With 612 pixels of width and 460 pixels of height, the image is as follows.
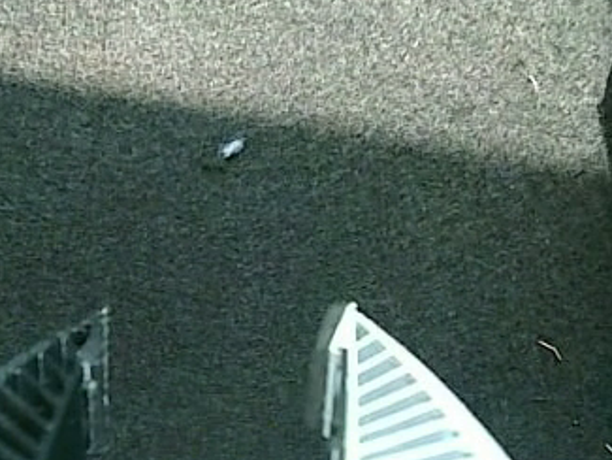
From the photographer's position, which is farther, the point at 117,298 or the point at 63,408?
the point at 117,298

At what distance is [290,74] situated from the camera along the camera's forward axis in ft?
0.75

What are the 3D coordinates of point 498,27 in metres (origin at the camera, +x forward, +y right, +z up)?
(0.230, 0.049, 0.053)

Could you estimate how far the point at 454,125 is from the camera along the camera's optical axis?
0.23 meters

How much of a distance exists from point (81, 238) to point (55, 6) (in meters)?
0.06

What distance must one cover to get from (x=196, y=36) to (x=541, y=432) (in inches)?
5.55

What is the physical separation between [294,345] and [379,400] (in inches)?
4.65

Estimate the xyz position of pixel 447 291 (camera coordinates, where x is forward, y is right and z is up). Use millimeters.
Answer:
(235, 37, -16)

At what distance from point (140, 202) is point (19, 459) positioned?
133mm

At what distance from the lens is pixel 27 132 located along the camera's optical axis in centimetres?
22.5

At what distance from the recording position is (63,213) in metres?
0.23

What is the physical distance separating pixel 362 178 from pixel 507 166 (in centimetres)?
3.8

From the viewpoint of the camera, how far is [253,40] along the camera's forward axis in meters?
0.23

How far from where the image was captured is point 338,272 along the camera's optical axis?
23.3 centimetres

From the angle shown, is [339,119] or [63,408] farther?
[339,119]

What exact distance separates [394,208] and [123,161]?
74 mm

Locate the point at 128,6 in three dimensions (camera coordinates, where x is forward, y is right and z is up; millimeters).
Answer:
(224, -47, 60)

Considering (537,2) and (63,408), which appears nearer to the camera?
(63,408)

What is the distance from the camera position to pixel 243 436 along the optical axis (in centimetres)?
23.6

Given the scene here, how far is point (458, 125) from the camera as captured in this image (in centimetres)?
23.1

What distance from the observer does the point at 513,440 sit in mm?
240
